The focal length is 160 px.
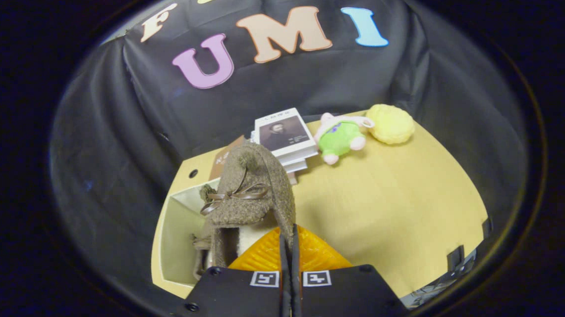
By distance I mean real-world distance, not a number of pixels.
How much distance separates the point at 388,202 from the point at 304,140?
294 millimetres

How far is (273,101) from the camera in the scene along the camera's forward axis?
771 millimetres

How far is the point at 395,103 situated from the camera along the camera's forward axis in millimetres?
671

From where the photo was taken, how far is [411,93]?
1.976ft

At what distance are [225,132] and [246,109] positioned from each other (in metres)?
0.204

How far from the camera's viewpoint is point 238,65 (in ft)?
2.072

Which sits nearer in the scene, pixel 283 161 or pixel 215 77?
pixel 283 161

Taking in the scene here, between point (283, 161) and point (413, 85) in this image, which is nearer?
point (283, 161)

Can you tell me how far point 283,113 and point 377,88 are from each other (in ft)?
1.697

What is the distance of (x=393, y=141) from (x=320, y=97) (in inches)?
17.63

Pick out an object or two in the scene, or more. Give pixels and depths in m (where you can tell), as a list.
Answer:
- wooden table [391,204]: 0.329 m
- shoe [248,193]
- green plush toy [342,137]: 0.426 m
- yellow fluffy ball [391,123]: 0.425 m
- box [178,233]: 0.302 m

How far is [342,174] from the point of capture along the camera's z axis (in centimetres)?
44.4

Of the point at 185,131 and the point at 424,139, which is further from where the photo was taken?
the point at 185,131

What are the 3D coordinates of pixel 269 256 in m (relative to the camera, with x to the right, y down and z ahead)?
(-0.009, 0.075, 0.089)

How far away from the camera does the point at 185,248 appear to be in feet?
0.960

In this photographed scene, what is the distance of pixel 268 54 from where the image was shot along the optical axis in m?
0.593

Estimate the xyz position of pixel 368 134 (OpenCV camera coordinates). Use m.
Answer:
(0.311, -0.103, 0.526)

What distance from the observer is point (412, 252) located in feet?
0.696
